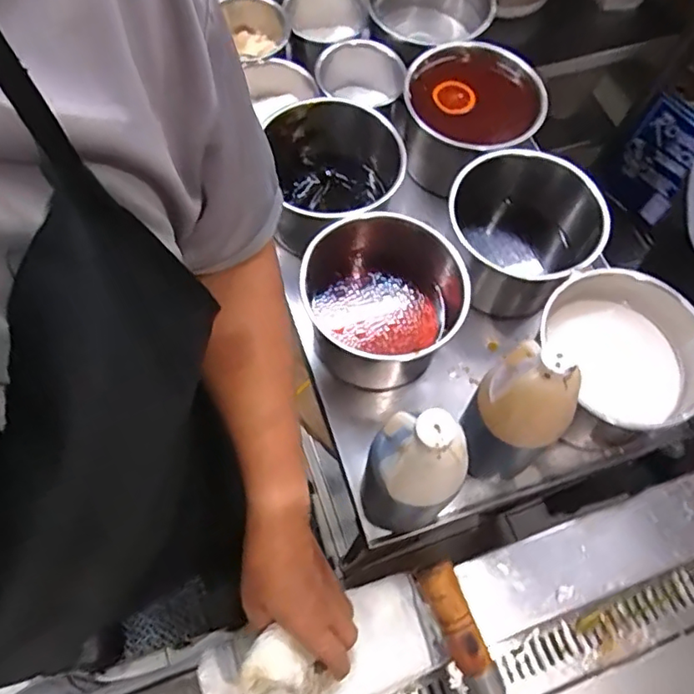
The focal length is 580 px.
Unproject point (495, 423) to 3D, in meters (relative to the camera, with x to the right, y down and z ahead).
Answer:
(0.131, 0.067, 0.509)

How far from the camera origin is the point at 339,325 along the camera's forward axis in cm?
66.8

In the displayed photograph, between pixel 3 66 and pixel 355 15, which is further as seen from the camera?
pixel 355 15

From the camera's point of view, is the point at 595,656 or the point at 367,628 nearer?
the point at 367,628

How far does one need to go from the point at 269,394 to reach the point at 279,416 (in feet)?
0.07

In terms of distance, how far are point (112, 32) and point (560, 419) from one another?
1.362ft

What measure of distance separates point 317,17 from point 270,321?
55.7 centimetres

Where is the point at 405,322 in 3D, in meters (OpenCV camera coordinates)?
(0.068, -0.028, 0.663)

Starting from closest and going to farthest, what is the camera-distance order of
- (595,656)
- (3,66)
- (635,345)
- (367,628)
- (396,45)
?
(3,66) → (367,628) → (595,656) → (635,345) → (396,45)

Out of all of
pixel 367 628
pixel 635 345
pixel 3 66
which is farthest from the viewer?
pixel 635 345

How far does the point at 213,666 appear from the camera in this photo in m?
0.52

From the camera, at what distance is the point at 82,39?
0.734ft

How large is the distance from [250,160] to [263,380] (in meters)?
0.17

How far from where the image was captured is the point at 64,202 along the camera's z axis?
0.22 metres

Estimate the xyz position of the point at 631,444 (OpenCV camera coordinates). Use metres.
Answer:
(0.318, 0.109, 0.646)

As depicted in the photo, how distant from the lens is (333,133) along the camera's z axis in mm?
683

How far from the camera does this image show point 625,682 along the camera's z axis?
2.109 feet

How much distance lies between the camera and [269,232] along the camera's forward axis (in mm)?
442

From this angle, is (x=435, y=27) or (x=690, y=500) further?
(x=435, y=27)

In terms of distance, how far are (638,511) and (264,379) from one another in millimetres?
433

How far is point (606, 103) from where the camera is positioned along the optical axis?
1.59 m

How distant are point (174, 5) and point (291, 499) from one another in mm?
364

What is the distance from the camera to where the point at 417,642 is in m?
0.53
